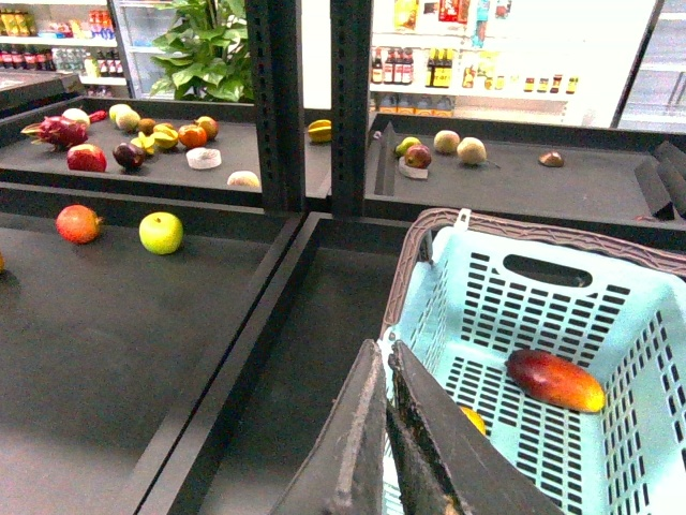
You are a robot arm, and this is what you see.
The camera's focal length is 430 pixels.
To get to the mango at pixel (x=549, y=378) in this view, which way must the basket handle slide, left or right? right
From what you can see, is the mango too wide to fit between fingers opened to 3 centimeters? Yes.
